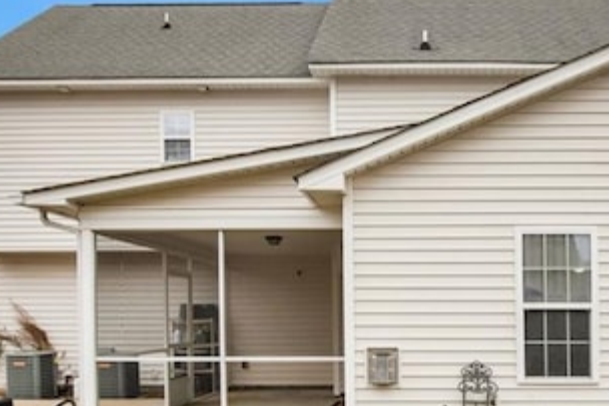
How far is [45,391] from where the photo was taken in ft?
46.5

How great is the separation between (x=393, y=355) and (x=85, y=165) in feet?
30.0

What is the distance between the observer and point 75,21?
1774cm

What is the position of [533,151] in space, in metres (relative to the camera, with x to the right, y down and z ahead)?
(2.52, -0.58, 7.82)

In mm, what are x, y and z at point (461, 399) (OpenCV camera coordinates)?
(1706, 2132, 7740)

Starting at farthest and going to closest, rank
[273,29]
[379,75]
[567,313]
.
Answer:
[273,29], [379,75], [567,313]

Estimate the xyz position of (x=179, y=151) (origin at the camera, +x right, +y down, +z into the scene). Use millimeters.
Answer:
(-2365, -1004, 14906)

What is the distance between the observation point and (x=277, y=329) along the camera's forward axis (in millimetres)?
14618

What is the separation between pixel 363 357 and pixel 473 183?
7.43ft

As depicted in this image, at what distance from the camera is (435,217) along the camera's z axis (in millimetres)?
7941

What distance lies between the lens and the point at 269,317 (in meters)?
14.7

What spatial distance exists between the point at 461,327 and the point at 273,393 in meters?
6.60

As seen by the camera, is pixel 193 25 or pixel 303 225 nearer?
pixel 303 225

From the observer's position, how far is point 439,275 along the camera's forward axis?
7.89 m

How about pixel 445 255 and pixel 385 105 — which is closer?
pixel 445 255

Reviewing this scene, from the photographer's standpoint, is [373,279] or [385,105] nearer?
[373,279]

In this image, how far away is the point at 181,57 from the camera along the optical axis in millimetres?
15444

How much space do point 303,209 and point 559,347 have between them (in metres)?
3.34

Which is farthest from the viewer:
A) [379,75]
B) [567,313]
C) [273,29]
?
[273,29]

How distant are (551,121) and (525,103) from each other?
0.35m

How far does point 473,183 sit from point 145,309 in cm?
917

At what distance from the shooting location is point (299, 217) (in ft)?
28.8

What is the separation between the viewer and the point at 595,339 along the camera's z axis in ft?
24.6
